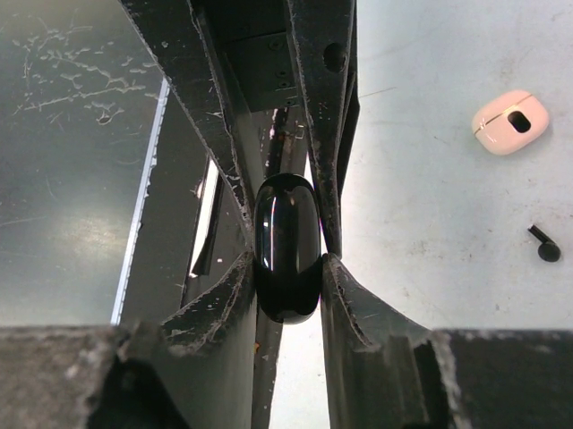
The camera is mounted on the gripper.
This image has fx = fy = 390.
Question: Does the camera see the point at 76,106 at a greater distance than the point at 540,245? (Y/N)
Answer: Y

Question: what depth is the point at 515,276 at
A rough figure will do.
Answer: It's 297 mm away.

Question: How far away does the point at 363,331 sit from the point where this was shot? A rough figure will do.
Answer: 75 mm or so.

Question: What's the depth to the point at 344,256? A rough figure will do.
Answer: 329 mm.

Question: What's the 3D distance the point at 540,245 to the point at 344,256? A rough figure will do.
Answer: Roughly 151 mm in a straight line.

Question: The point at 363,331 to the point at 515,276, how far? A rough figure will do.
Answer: It comes to 277 mm.

